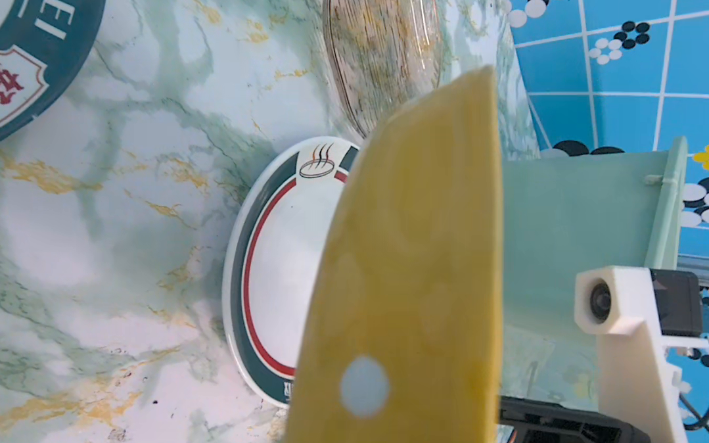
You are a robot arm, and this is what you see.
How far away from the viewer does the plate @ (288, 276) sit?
About 31.4 cm.
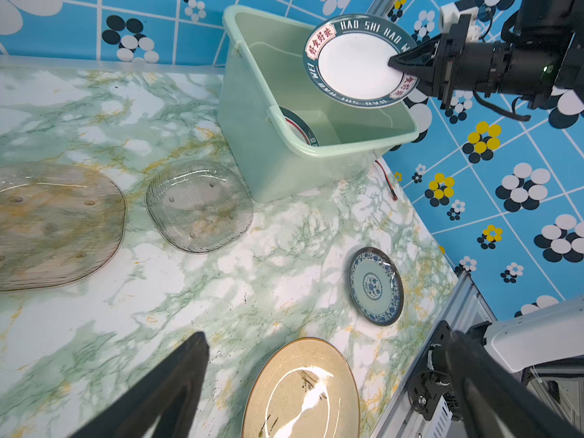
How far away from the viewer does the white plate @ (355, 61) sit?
About 36.5 cm.
